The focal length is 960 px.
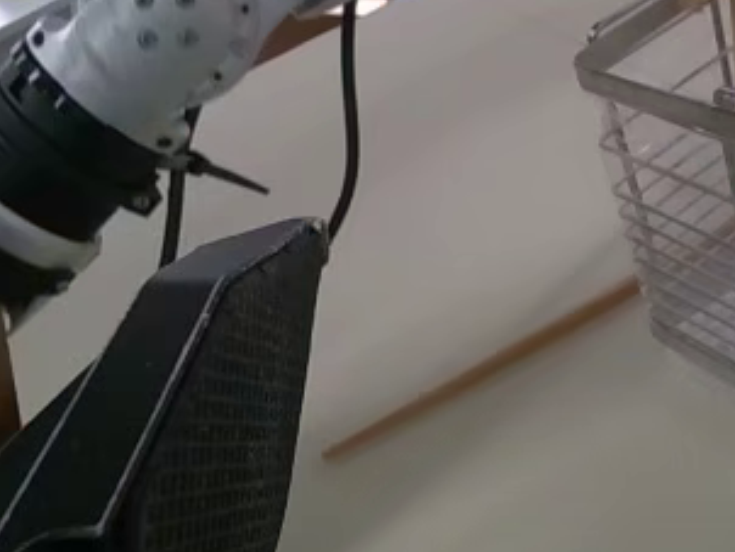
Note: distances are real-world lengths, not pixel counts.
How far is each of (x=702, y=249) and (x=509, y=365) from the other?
103 millimetres

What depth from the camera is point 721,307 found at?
1.199 ft

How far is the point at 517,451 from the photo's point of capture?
0.37m

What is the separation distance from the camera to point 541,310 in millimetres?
430

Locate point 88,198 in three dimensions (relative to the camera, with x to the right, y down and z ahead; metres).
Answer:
(-0.085, -0.025, 0.306)

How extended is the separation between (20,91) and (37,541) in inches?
10.35

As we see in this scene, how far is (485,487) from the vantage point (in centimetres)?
36.7

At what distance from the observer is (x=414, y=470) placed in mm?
386

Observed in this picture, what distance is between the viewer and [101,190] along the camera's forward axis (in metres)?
0.31

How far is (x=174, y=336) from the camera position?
73 mm

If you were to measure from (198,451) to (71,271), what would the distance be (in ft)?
0.88

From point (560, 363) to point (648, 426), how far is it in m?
0.05

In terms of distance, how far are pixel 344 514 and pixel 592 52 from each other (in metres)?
0.20

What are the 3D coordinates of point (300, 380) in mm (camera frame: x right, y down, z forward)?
(-6, 10, 93)

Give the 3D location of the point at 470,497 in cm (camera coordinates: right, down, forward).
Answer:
(4.0, 8.3, 36.6)

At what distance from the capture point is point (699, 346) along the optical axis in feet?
1.20

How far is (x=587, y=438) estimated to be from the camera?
36.5cm
